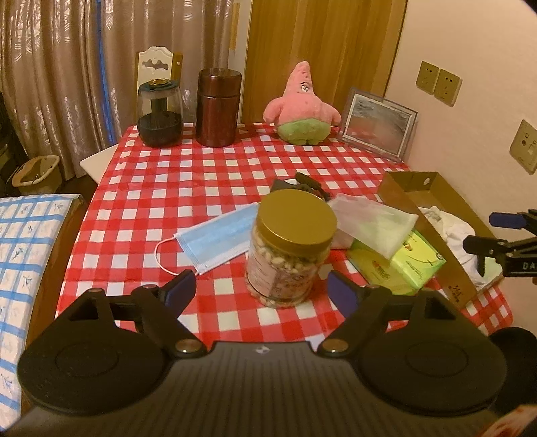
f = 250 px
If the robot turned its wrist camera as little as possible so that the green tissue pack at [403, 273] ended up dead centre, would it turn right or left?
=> right
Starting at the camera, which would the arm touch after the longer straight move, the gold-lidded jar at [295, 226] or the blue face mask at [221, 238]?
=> the blue face mask
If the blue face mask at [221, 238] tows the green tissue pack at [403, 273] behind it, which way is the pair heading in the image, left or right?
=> left
